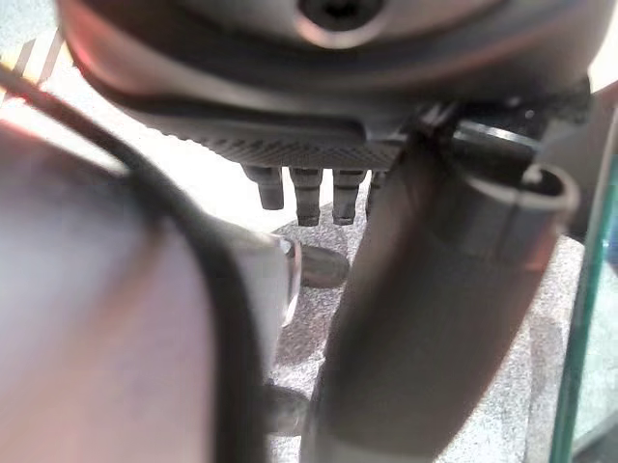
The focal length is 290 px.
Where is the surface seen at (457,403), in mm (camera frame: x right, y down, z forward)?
(40, 48, 88)

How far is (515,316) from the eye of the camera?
0.080 meters

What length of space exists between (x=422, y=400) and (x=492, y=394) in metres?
0.585

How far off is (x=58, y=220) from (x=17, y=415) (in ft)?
0.171

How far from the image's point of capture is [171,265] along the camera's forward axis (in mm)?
112

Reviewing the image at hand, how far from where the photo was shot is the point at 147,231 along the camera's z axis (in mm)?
106

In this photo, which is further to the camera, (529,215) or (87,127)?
(87,127)

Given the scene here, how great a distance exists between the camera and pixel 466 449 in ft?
1.709

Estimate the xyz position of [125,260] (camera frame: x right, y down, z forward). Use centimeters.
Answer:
(-6.7, 0.6, 9.8)

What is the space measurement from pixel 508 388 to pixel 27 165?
69.7 cm

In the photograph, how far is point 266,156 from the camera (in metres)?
0.084

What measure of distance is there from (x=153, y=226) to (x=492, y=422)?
65.7 centimetres

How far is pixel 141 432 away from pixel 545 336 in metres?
0.692

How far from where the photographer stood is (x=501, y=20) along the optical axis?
0.143 ft

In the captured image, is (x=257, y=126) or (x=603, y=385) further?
(x=603, y=385)

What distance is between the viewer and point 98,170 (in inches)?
4.01

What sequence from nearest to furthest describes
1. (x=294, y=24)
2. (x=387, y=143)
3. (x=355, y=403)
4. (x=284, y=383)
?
1. (x=294, y=24)
2. (x=387, y=143)
3. (x=355, y=403)
4. (x=284, y=383)

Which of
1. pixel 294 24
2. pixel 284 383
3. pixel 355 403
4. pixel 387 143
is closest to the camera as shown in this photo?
pixel 294 24

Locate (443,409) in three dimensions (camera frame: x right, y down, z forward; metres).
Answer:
(0.036, 0.050, 0.088)

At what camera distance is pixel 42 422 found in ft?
0.246

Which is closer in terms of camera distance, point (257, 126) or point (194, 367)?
point (257, 126)

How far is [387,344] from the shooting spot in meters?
0.084
